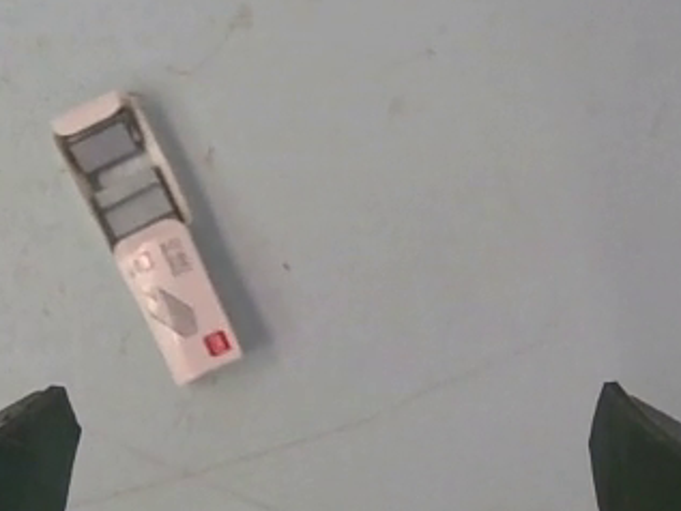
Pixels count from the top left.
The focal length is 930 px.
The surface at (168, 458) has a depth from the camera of 0.363 m.
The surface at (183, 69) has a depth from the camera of 0.372 m.
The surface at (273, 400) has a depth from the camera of 0.367 m.
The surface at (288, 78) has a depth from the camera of 0.374 m.
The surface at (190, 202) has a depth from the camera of 0.369 m.
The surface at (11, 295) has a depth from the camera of 0.363 m.
